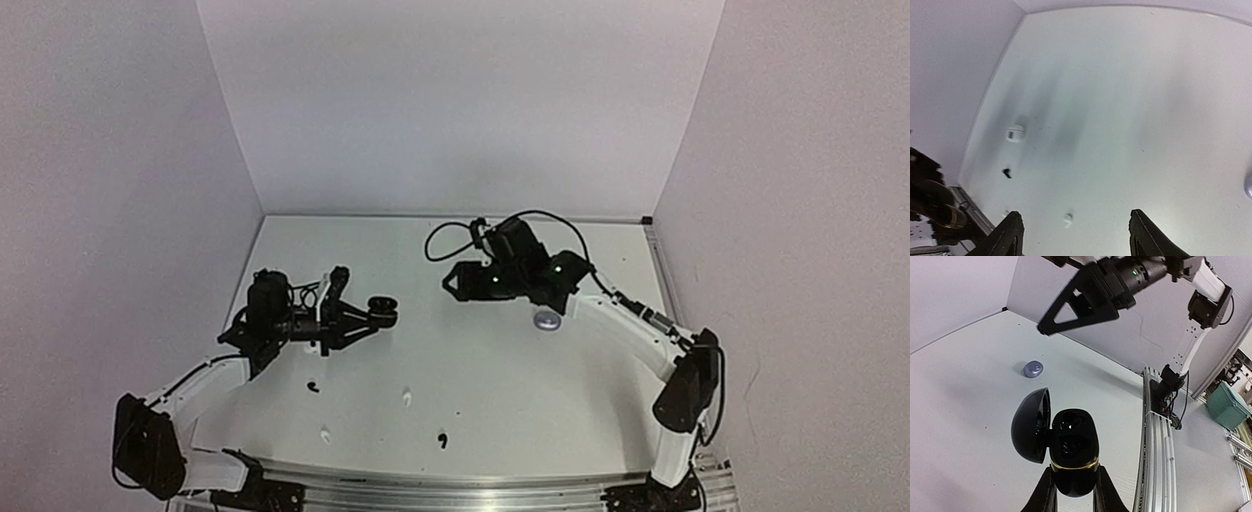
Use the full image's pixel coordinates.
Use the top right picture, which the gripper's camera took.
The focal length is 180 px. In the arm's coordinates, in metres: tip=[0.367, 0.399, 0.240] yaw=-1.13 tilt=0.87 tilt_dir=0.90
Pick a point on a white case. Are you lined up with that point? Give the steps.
White case: at (1015, 134)
Going straight down, the gripper lands at: (1140, 191)
Offset right in the image ≈ -0.289 m
Offset up in the image ≈ 0.141 m
Image right, in the arm's axes = (cos(yaw), sin(yaw)) = (cos(-1.13), sin(-1.13)) = (0.427, -0.904)
Image up, in the arm's axes = (-sin(yaw), cos(yaw)) = (0.904, 0.427)
Move = offset right × image right + offset up × image up = -0.289 × (0.427, -0.904) + 0.141 × (0.904, 0.427) = (0.004, 0.321) m
Target = tip + move = (0.367, 0.399) + (0.004, 0.321) = (0.371, 0.720) m
Length of the move = √(0.004² + 0.321²) = 0.321 m
Lined up (within 0.02 m)? 0.321 ≥ 0.02, so no
